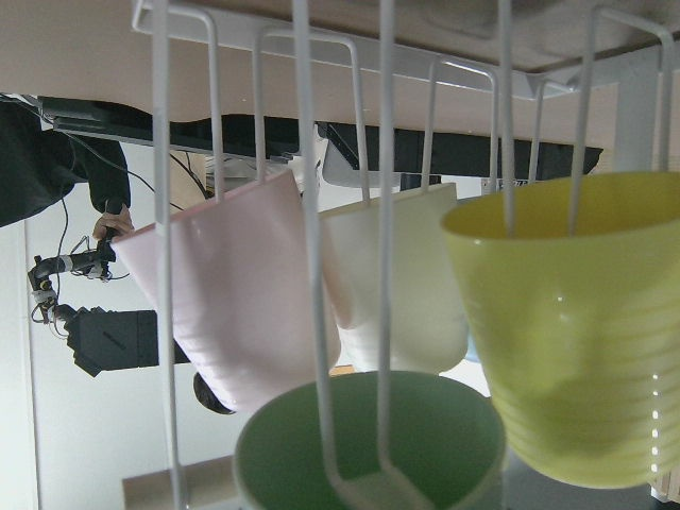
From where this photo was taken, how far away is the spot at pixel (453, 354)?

Approximately 22.3 cm

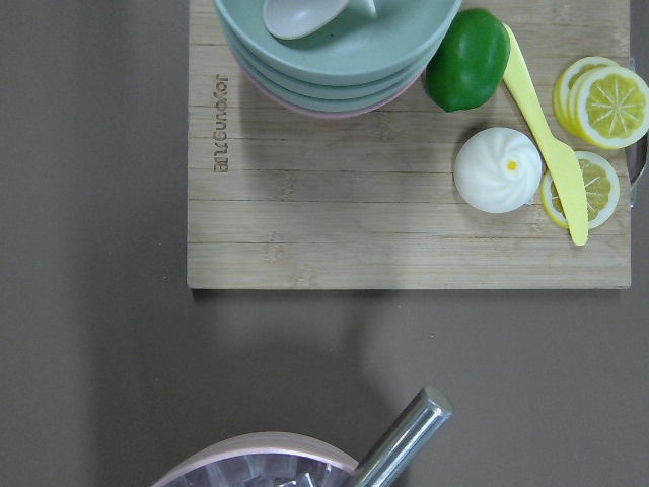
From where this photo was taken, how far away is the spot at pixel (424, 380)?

Approximately 36.2 cm

